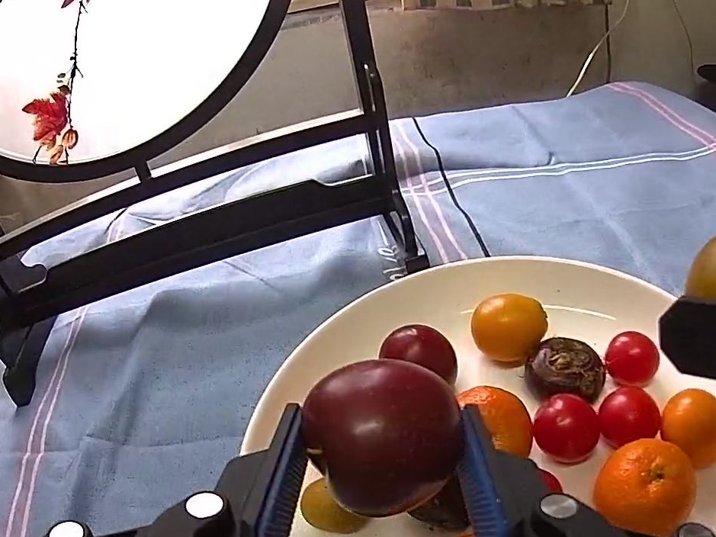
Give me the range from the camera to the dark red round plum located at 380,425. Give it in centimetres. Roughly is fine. 10 cm
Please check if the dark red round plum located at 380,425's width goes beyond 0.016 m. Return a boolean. true
